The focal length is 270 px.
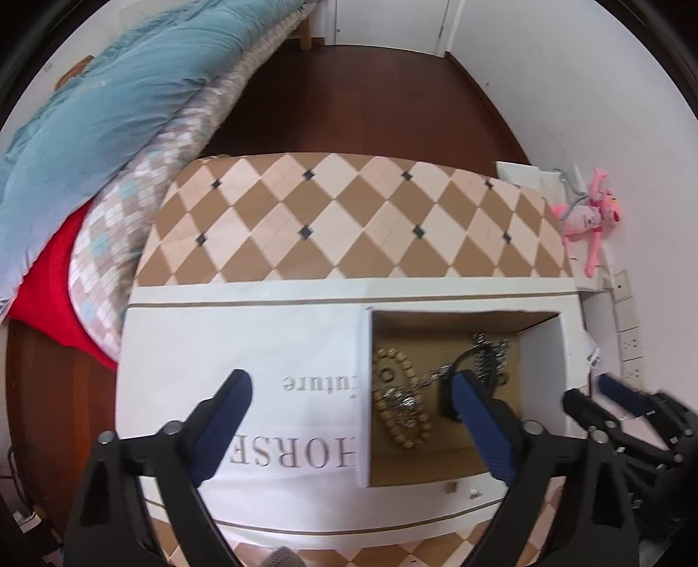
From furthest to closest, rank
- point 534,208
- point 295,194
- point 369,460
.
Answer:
point 534,208 > point 295,194 > point 369,460

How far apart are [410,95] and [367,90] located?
0.235 m

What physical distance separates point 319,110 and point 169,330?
1.184 metres

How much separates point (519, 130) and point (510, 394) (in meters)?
1.289

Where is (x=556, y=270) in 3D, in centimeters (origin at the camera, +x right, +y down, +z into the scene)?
(27.9, -3.5, 28.3)

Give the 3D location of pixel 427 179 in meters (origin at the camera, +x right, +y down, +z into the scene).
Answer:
(0.098, -0.150, 0.310)

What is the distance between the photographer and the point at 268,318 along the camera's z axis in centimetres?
24.3

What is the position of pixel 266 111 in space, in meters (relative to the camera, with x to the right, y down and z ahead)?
(-0.398, -0.869, 0.997)

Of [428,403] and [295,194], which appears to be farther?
[295,194]

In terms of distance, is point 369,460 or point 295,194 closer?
point 369,460

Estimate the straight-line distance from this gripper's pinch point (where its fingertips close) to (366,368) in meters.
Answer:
0.038

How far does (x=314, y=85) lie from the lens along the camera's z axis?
110.0 cm

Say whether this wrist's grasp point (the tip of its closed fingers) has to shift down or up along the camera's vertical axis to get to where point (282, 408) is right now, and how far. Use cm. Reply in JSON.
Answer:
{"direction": "down", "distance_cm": 6.5}

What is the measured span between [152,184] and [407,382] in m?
0.434

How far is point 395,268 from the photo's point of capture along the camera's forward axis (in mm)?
267

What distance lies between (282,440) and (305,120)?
119.1 cm

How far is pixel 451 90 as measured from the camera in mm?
1198

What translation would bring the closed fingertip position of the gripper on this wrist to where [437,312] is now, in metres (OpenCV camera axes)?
(0.061, -0.024, 0.051)

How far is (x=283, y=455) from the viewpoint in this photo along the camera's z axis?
0.665ft

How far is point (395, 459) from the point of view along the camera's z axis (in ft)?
0.648

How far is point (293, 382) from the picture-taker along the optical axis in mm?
226

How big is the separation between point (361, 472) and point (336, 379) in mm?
96

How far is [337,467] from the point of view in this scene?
0.202 meters

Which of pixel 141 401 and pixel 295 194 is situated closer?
pixel 141 401

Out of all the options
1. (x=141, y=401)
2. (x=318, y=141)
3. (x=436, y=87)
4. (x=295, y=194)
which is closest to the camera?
(x=141, y=401)

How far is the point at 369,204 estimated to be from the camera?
291 millimetres

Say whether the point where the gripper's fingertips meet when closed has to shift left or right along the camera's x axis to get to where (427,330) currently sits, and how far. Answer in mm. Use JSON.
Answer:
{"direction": "right", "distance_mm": 68}
